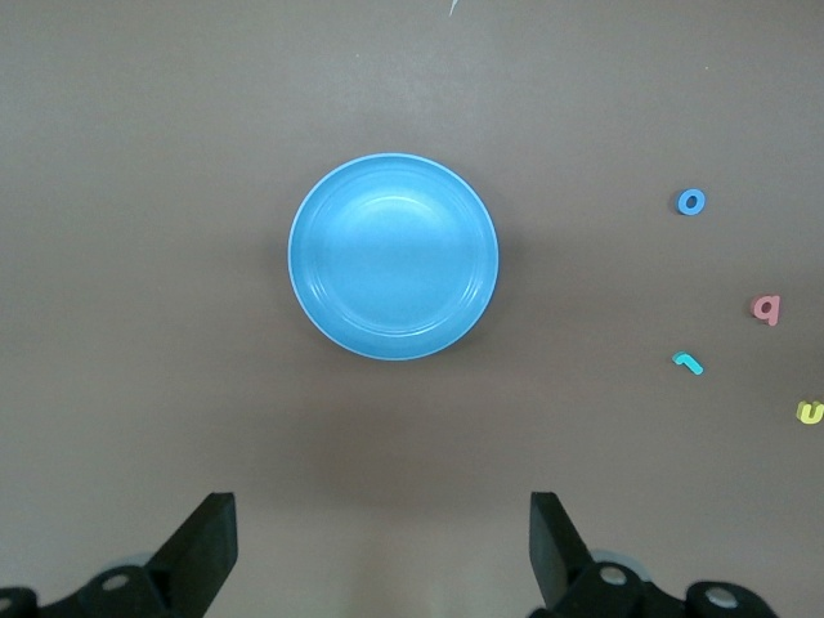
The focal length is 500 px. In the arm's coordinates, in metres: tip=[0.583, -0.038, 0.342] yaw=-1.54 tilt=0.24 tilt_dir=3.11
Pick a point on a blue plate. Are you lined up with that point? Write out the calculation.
Blue plate: pixel (393, 245)
Where the gripper would land: (410, 264)
Offset right in the image ≈ -0.016 m
Offset up in the image ≈ 0.020 m
Image right, in the arm's axes = (cos(yaw), sin(yaw)) = (cos(-1.54), sin(-1.54)) = (0.031, -1.000)
Image up, in the arm's axes = (-sin(yaw), cos(yaw)) = (1.000, 0.031)
Move = offset right · image right + offset up · image up = -0.016 · (0.031, -1.000) + 0.020 · (1.000, 0.031) = (0.020, 0.017) m
New position = tip + move = (0.583, -0.038) + (0.020, 0.017) = (0.603, -0.021) m
Length of the move = √(0.020² + 0.017²) = 0.026 m
Lined up (within 0.02 m)? 0.026 ≥ 0.02, so no
